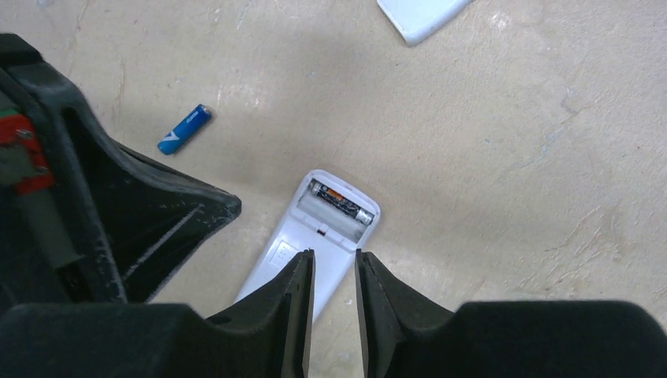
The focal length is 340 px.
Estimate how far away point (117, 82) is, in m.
0.234
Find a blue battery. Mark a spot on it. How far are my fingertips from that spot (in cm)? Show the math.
Where the fingertips would meet: at (335, 254), depth: about 14.8 cm
Blue battery: at (200, 116), depth: about 22.1 cm
Ahead = object depth - fingertip depth = 22.1 - 14.8 = 7.3 cm
Right of the fingertips: about -8.9 cm
Down from the fingertips: about -7.6 cm
Straight-line distance = sqrt(ahead^2 + right^2 + down^2) = sqrt(7.3^2 + (-8.9)^2 + (-7.6)^2) = 13.8 cm
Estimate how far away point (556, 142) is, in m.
0.203
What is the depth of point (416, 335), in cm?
4.5
